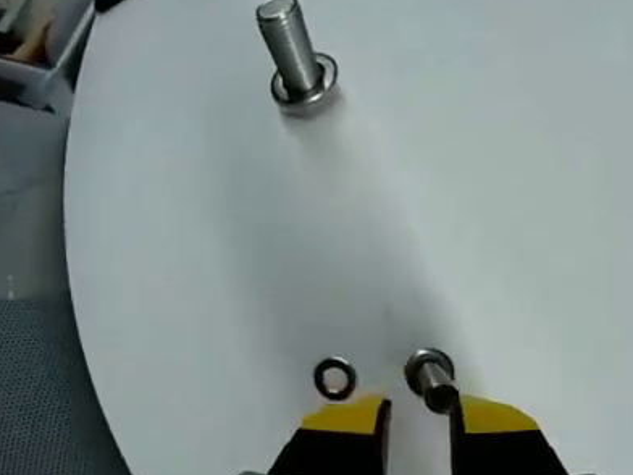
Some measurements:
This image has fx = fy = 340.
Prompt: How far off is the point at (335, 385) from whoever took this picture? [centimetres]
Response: 13.9 centimetres

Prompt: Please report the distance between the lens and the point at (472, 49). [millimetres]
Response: 165 millimetres

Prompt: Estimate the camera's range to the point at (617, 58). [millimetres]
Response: 139 millimetres

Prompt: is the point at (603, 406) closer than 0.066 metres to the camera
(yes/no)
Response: no

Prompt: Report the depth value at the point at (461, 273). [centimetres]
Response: 13.6 centimetres

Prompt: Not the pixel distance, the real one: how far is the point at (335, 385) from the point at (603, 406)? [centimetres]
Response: 12.7 centimetres

